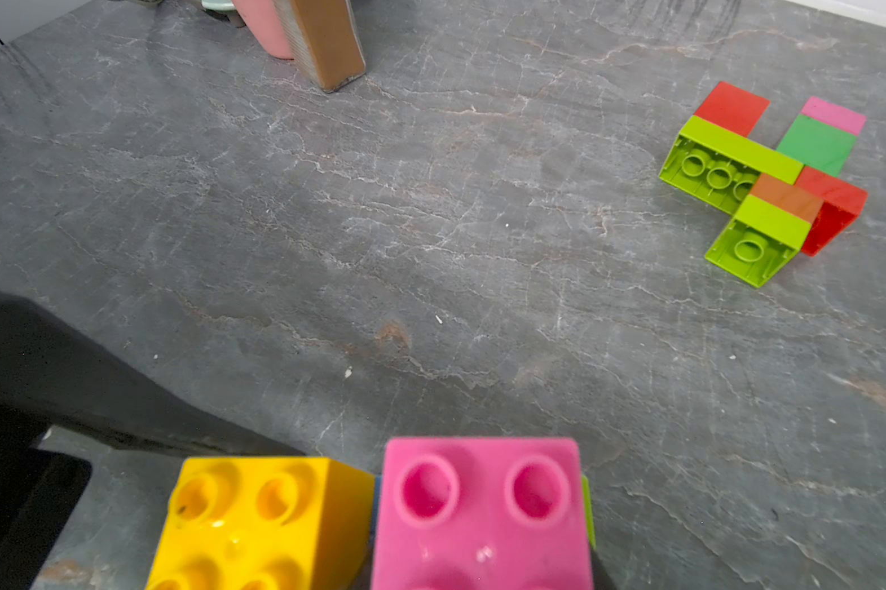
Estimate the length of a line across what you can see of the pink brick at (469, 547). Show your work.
Real size ≈ 3.0 cm
Edge pixels: (375, 547), (588, 547)
Size in the image = 588 - 375 = 213 px
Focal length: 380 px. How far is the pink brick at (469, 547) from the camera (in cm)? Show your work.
Distance = focal length · real size / size in the image = 380 · 3.0 / 213 = 5.4 cm
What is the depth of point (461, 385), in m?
0.188
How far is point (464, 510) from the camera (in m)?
0.055
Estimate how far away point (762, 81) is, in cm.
28.6
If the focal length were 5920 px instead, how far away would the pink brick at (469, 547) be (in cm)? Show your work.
Distance = focal length · real size / size in the image = 5920 · 3.0 / 213 = 83.4 cm
